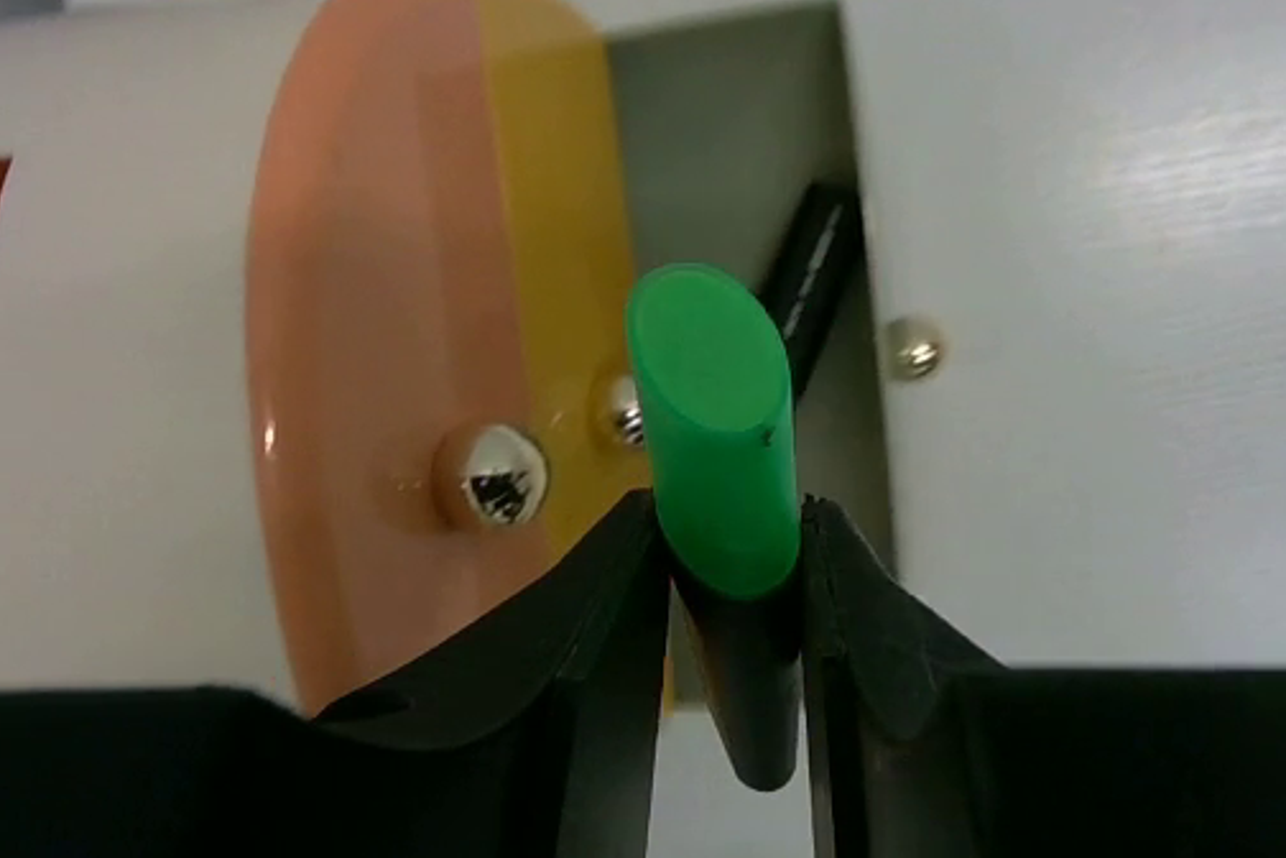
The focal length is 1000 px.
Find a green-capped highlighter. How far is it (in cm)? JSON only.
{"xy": [705, 346], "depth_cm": 10.9}
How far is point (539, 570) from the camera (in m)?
0.232
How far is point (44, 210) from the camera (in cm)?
16.9
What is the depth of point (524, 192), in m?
0.235
